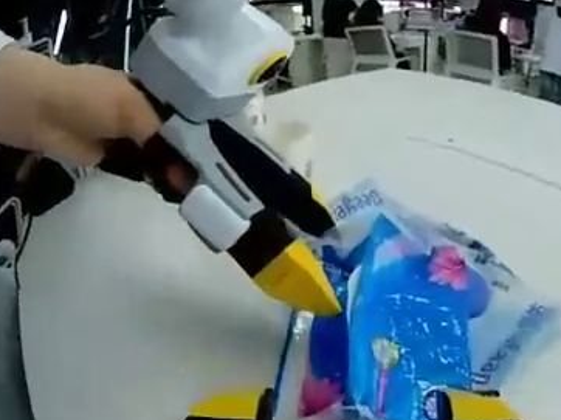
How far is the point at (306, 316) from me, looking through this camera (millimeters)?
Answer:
200 millimeters from the camera.
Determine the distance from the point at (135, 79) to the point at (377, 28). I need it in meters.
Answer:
Roughly 2.848 meters.
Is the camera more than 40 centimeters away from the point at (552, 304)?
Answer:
Nope.
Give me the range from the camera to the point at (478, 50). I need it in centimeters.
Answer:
Close to 195.2 centimeters.
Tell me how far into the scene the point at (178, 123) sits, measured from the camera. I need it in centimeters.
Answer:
14.8 centimeters or so.
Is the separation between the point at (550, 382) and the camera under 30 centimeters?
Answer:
Yep.
